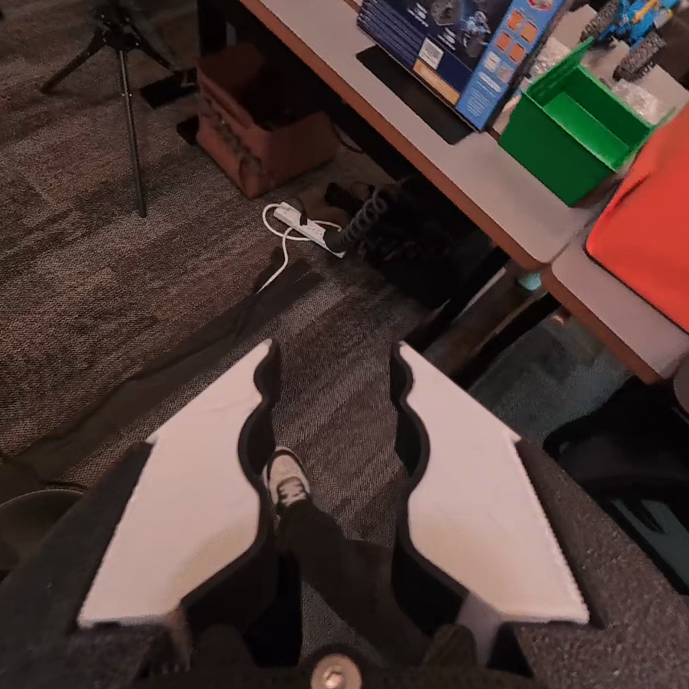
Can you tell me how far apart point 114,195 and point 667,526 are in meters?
1.592

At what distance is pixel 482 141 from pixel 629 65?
0.454 metres

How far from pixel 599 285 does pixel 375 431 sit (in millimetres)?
716

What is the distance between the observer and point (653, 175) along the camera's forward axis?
2.298 feet

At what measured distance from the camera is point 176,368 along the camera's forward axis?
4.102 feet

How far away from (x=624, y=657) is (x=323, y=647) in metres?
0.606

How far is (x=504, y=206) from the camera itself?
82.6 cm

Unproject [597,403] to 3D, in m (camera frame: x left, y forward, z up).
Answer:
(-0.879, 1.554, -0.214)

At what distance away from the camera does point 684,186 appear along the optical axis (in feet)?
2.187

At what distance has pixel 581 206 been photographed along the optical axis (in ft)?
2.874

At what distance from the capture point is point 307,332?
1.399m

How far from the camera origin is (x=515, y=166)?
0.880m

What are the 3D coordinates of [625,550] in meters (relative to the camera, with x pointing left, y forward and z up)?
(-0.044, 0.068, -0.033)

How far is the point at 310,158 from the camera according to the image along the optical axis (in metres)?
1.589

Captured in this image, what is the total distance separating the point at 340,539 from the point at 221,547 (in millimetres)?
459

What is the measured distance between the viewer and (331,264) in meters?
1.529

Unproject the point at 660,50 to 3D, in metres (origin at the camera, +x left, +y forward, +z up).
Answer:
(-0.677, 1.041, 0.620)
